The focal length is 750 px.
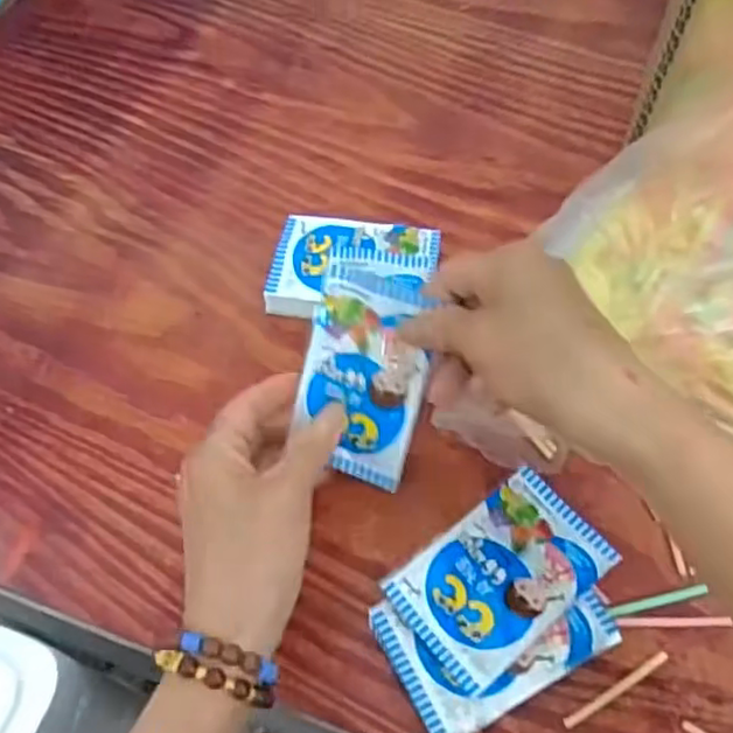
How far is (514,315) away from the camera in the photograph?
1.019ft

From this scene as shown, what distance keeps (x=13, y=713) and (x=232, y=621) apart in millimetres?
140

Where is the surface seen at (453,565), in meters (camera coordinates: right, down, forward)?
(0.044, 0.102, 0.383)

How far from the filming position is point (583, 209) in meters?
0.45

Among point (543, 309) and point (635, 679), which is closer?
point (543, 309)

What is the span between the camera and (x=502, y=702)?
14.01 inches

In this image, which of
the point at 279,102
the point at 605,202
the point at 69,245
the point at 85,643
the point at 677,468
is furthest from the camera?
the point at 279,102

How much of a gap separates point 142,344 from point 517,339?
0.28 metres

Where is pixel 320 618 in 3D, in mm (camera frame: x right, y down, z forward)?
(-24, 131, 391)

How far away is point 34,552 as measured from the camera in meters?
0.42

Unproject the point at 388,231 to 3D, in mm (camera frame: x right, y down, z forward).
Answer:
(14, -89, 494)

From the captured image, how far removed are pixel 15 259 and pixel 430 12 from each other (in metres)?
0.40

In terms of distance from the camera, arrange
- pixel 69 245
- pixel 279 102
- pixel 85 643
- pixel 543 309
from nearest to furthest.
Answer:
pixel 543 309 → pixel 85 643 → pixel 69 245 → pixel 279 102

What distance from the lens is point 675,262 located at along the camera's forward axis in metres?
0.45

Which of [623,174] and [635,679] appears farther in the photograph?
[623,174]

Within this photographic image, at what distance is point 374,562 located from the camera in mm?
405

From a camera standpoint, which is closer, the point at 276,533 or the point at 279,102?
the point at 276,533

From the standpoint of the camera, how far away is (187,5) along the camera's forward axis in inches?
26.45

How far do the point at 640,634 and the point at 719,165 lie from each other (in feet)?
0.92

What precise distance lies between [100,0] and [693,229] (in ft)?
1.85

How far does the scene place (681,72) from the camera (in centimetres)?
46.8

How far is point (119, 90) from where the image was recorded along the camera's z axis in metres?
0.62
